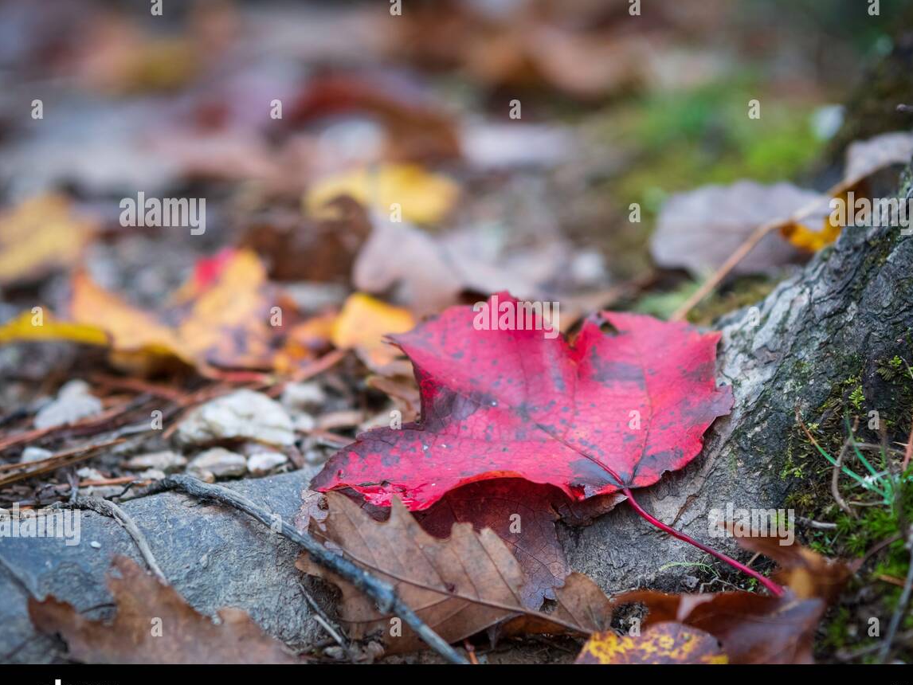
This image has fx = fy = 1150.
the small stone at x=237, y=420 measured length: 0.030m
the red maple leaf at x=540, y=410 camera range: 0.270m
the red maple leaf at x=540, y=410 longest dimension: 0.098m
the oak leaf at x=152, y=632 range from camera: 0.230m
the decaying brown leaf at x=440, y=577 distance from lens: 0.239m
